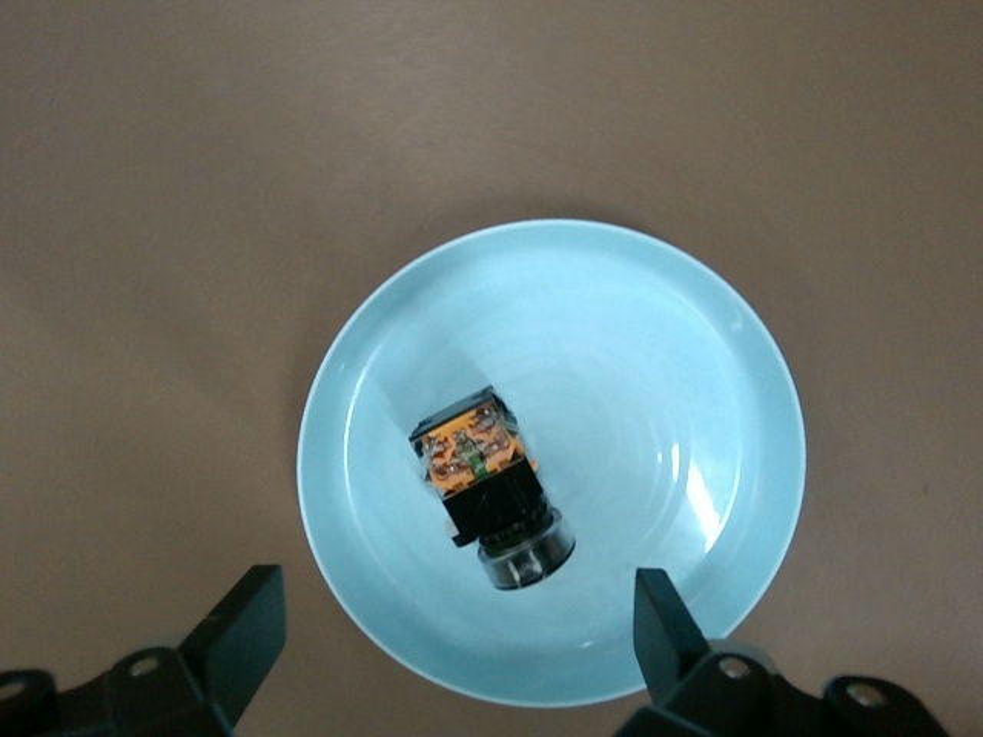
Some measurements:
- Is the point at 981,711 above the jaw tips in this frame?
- No.
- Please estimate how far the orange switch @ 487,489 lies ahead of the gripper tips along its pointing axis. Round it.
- Approximately 4 centimeters.
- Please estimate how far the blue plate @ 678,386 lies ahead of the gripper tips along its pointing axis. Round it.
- Approximately 7 centimeters.
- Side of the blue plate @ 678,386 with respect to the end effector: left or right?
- Going by the photo, right.
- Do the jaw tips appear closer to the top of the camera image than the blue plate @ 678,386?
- No.
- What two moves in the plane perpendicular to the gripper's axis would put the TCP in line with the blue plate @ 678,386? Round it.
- Go 8 centimeters to the right and 5 centimeters up.
